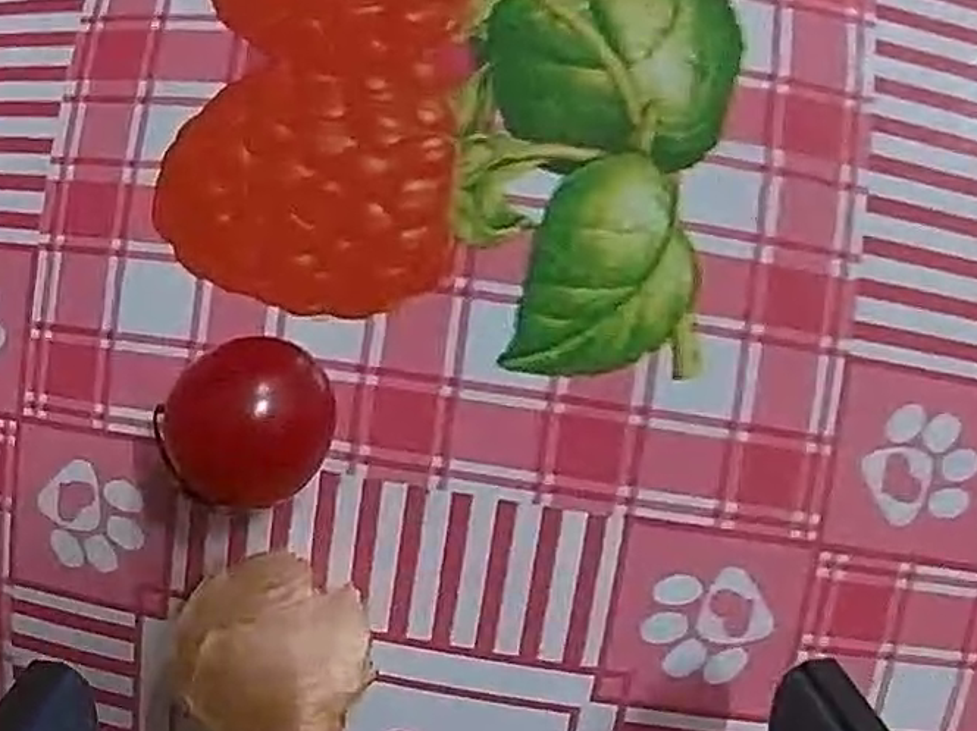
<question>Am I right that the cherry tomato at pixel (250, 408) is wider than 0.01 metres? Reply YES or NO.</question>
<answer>YES</answer>
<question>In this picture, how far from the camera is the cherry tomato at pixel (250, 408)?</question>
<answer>About 0.117 metres</answer>
